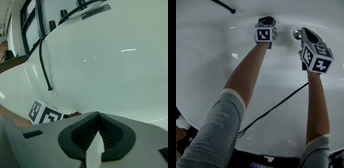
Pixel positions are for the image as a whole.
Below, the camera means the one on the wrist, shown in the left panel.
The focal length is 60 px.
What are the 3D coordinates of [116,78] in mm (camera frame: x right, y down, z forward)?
(97, -16, 178)

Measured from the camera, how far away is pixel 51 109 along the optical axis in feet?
0.58

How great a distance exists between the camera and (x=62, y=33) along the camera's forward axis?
23.4 centimetres

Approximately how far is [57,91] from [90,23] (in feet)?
1.10

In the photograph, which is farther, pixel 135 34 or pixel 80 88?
pixel 80 88

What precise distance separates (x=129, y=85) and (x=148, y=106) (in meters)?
0.11

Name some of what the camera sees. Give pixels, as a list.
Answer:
- small flat white slip (94, 153)

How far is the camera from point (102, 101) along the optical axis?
0.23 meters

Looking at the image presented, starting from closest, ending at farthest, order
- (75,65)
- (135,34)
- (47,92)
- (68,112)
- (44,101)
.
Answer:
1. (135,34)
2. (75,65)
3. (68,112)
4. (47,92)
5. (44,101)

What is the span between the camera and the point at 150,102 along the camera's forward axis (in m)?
0.14

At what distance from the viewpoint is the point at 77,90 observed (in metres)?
0.27

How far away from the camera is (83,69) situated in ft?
0.74

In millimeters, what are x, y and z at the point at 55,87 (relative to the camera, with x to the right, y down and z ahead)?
(-150, 19, 338)

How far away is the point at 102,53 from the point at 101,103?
178mm

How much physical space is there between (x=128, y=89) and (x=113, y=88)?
4.7 centimetres

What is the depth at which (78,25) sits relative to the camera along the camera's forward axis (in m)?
0.19

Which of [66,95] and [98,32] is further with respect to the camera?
[66,95]

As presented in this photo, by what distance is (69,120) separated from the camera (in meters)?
0.08
